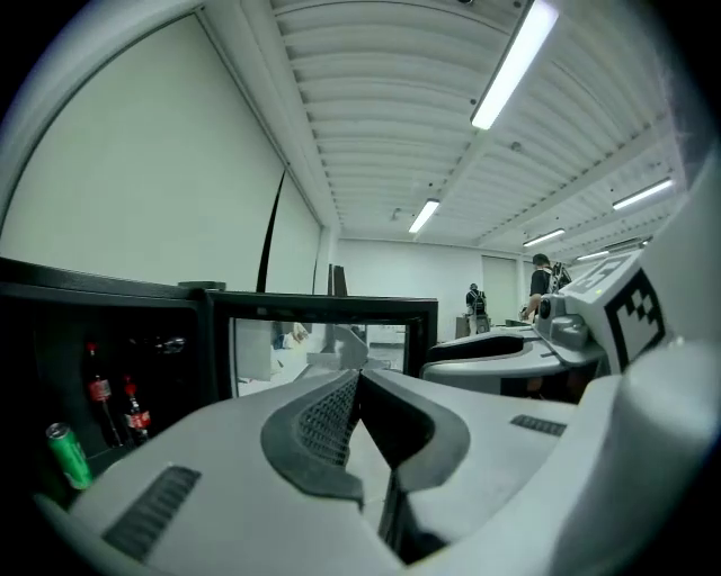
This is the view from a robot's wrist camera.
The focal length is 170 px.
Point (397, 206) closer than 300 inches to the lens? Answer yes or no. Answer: yes
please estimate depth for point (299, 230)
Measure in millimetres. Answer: Close to 2469 millimetres.
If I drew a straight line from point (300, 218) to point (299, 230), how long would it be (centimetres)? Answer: ~17.7 centimetres
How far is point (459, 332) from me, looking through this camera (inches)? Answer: 169.7 inches.
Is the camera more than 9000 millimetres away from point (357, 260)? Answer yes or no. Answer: no
